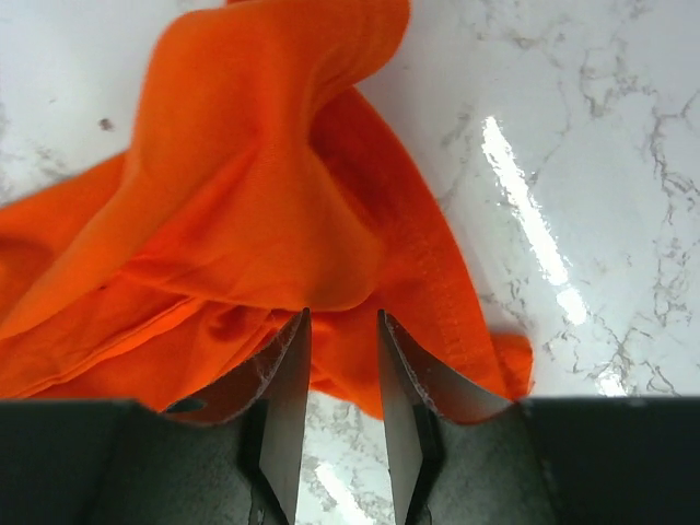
Which is at less depth: pixel (x=264, y=284) or pixel (x=18, y=228)?
Answer: Pixel (x=264, y=284).
Which is the more faraway one, pixel (x=468, y=105) or pixel (x=383, y=277)?
Answer: Pixel (x=383, y=277).
Which has the lower depth value, pixel (x=106, y=303) or pixel (x=261, y=43)?
Answer: Pixel (x=261, y=43).
Checking: how far is pixel (x=319, y=410) from my camera right now?
Answer: ~21.8 cm.
